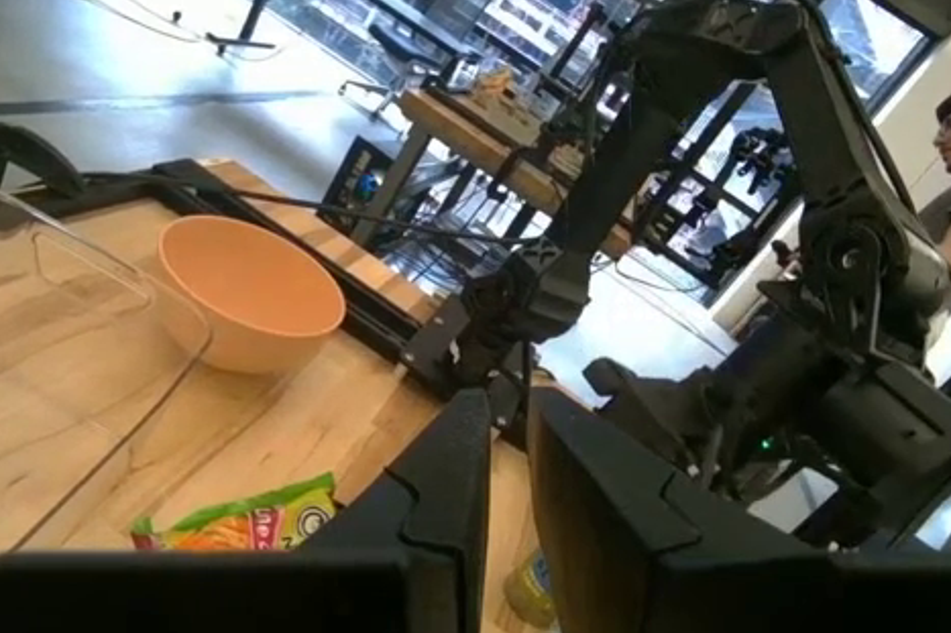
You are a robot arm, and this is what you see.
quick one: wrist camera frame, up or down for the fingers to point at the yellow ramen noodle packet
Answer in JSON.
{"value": "down"}
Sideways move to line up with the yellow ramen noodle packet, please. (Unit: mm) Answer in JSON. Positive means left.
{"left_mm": 113}
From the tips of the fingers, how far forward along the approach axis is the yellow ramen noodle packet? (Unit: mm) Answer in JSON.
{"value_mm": 208}
